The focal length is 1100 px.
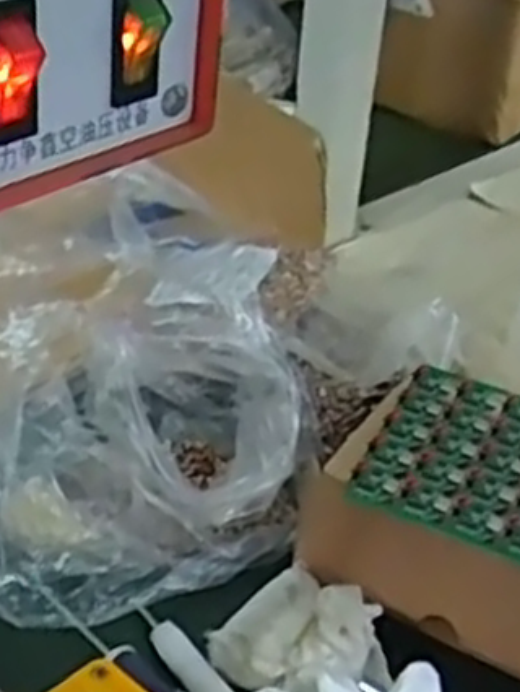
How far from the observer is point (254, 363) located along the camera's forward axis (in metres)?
0.57

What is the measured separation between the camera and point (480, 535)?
1.681ft

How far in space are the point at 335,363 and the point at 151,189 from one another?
201 mm

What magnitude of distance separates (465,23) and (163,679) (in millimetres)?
708

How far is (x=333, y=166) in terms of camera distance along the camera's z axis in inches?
31.93

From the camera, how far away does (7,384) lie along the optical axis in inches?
21.03

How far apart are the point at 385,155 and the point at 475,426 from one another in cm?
52.0

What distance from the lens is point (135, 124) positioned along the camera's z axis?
0.27 m

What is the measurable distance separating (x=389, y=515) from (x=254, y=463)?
90mm

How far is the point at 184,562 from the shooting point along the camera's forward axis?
1.821 feet

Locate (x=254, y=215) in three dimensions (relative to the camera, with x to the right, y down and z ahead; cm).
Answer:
(-0.5, -10.3, 88.0)

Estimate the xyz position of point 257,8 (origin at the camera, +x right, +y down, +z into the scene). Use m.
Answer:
(-0.003, -0.361, 1.199)

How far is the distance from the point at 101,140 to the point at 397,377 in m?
0.38

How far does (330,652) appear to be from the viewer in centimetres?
51.0

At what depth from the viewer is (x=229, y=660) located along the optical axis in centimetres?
51.0

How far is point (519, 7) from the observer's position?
97.6 centimetres

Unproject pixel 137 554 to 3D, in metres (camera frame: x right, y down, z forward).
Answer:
(-0.062, 0.106, 0.552)
